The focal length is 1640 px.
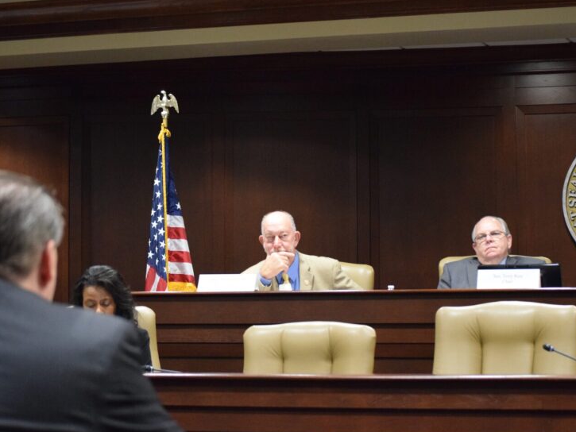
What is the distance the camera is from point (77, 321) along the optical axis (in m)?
2.24

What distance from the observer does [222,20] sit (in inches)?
475

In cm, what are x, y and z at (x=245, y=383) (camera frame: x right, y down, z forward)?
(-13, 52, 510)

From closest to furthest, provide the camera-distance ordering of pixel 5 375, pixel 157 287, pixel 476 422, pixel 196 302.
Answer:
pixel 5 375
pixel 476 422
pixel 196 302
pixel 157 287

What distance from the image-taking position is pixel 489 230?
10.6 metres

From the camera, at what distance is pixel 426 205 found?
1285 cm

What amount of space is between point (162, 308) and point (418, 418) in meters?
4.15

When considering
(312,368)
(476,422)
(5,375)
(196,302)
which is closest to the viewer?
(5,375)

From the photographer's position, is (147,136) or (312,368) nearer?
(312,368)

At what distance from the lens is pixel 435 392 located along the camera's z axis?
4.88 m

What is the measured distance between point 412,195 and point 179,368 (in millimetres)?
4515

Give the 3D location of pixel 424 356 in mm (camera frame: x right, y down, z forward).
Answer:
(691, 714, 8288)

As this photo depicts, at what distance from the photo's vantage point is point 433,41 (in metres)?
12.2

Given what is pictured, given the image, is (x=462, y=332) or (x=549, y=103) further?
(x=549, y=103)

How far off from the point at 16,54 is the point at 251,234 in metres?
2.36

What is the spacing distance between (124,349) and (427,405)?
2.74m

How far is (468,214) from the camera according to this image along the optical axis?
1273 centimetres

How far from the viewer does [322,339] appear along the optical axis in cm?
683

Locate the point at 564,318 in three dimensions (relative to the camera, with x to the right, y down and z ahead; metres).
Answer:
(1.17, 0.43, 6.91)

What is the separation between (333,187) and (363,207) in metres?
0.30

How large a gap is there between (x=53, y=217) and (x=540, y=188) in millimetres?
10410

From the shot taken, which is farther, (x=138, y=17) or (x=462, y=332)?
(x=138, y=17)

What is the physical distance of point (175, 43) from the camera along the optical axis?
12.4m
